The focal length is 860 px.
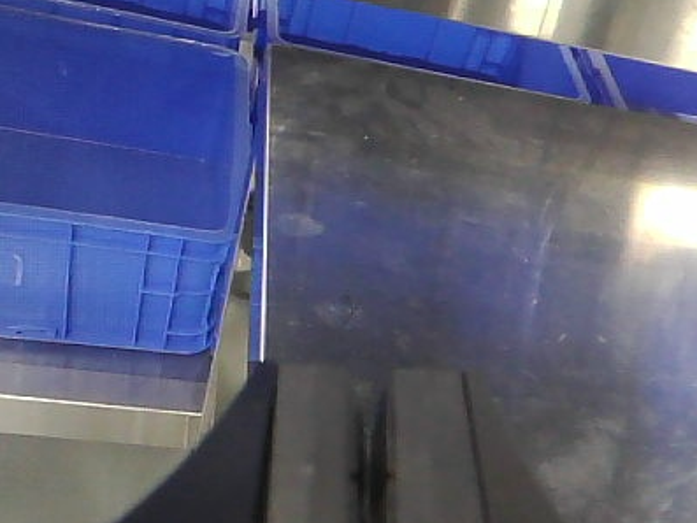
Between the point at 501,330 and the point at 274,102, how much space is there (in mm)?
204

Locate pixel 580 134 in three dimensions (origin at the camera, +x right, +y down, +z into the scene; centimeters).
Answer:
(15.8, -8.7, 58.9)

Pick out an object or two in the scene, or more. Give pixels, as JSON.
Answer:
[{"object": "blue crate", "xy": [14, 190]}]

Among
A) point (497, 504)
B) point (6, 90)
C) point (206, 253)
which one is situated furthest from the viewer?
point (6, 90)

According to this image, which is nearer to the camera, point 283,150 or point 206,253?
point 283,150

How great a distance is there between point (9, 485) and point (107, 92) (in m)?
0.571

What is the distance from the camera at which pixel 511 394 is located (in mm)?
406

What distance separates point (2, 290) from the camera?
30.41 inches

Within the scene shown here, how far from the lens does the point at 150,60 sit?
95.6 cm

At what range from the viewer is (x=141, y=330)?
2.709 feet

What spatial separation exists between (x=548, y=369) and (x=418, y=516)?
0.348m

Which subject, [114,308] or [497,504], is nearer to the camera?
[497,504]

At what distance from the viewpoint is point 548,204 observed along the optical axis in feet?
1.719

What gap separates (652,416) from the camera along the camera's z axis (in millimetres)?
415

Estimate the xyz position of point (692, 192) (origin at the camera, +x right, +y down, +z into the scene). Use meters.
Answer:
(0.227, -0.046, 0.573)

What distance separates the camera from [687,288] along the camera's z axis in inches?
19.46

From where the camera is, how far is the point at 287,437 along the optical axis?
0.102 metres

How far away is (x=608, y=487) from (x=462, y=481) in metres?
0.311
